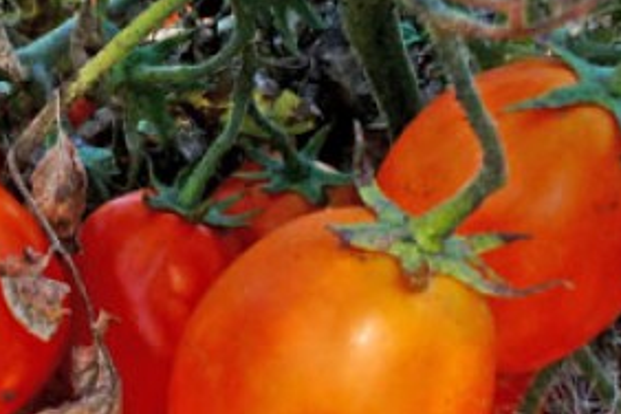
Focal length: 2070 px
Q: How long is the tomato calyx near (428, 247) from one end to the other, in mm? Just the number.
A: 35
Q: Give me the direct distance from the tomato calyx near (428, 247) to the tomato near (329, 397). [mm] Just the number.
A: 28
